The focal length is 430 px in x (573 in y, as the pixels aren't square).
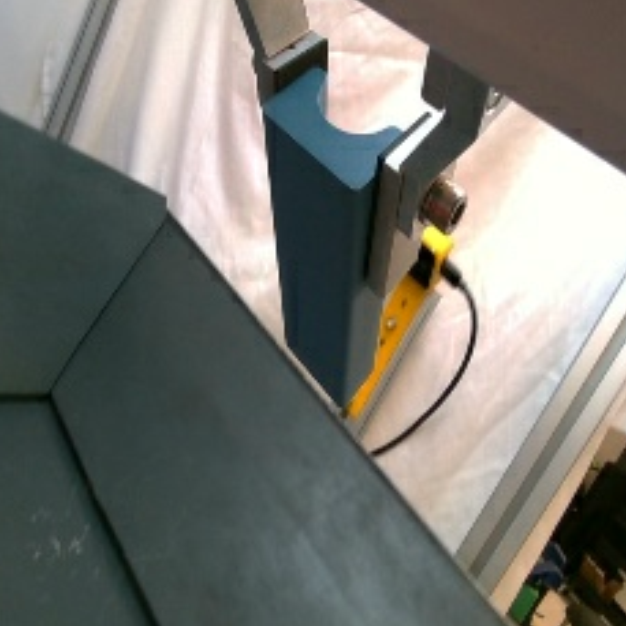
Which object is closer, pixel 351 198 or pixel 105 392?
pixel 351 198

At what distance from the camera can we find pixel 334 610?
340mm

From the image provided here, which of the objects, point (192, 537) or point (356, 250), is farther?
point (192, 537)

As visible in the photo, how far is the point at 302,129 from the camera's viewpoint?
12.1 cm

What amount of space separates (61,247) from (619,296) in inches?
21.33

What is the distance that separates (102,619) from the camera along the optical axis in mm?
316

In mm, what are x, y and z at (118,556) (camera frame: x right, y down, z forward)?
(-163, 153, 358)

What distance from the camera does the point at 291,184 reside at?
5.18 inches

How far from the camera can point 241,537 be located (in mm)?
365

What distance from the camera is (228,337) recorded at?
472mm

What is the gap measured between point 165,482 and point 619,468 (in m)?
4.083

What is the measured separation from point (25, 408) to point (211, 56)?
0.487m

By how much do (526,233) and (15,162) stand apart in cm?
52.4

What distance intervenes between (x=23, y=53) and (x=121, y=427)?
72.6cm

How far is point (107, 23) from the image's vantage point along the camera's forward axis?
2.745 ft

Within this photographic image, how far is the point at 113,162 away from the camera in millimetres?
772

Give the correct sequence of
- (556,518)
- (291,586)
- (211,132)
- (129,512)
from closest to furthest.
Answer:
(291,586) → (129,512) → (556,518) → (211,132)

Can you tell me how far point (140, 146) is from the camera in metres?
0.739

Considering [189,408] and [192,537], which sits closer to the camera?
[192,537]

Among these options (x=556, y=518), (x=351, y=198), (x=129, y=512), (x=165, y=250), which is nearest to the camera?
(x=351, y=198)

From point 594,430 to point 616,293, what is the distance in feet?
0.305

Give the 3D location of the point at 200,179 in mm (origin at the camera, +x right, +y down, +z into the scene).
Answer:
(-175, -157, 664)

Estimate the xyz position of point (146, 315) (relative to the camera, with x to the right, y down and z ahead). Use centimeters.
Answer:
(-18.9, 0.2, 48.3)
